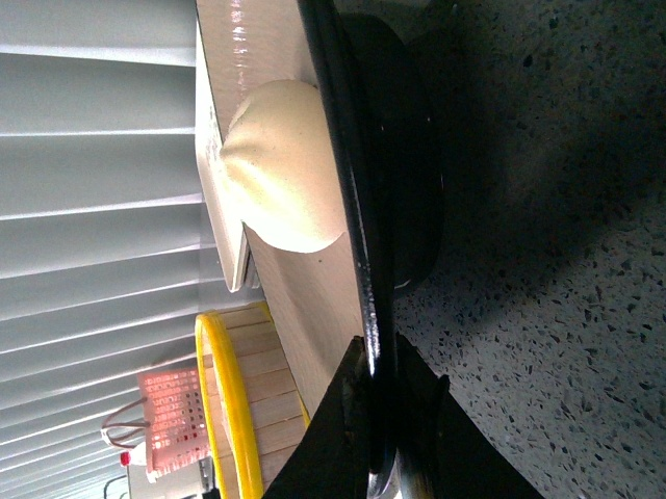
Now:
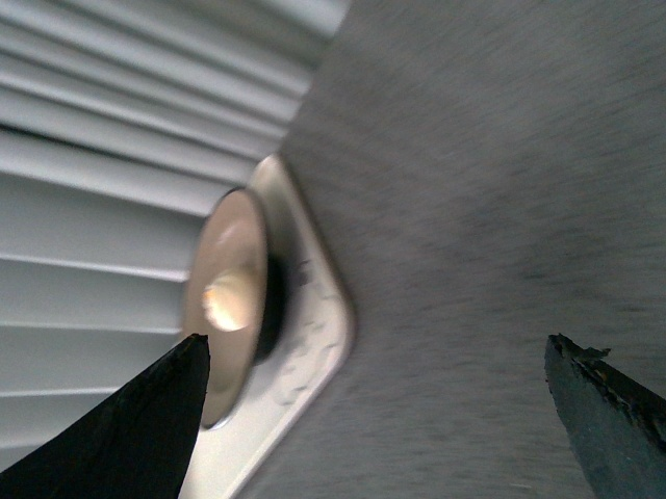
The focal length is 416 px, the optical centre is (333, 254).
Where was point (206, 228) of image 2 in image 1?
out of view
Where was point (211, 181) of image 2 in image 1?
out of view
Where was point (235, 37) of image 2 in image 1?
out of view
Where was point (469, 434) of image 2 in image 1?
out of view
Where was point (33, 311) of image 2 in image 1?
[53, 124]
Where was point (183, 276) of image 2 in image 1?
[175, 57]
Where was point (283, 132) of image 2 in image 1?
out of view
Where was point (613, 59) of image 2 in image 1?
out of view
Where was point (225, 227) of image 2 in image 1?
out of view
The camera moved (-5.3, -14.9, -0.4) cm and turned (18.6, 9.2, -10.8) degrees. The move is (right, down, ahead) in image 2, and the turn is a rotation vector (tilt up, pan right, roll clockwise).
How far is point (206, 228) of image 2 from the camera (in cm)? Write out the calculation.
In image 1: out of view, so can't triangulate
Depth by eye ≈ 44.7 cm
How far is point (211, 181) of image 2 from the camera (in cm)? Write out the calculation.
In image 1: out of view, so can't triangulate
Depth by eye ≈ 47.2 cm
